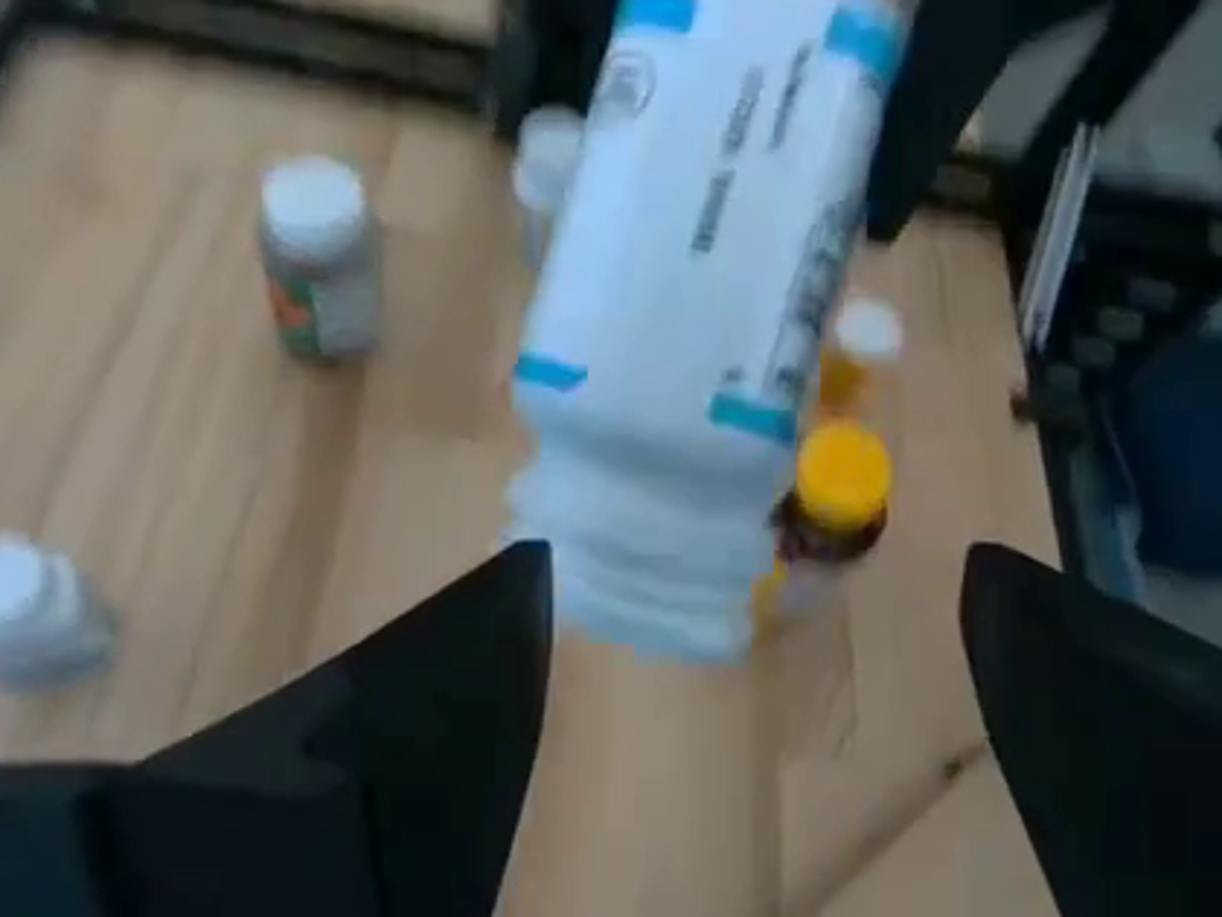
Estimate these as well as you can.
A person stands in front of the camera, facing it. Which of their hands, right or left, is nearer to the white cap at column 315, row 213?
Right.

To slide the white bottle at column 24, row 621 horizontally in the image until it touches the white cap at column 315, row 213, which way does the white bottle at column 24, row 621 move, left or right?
Right.

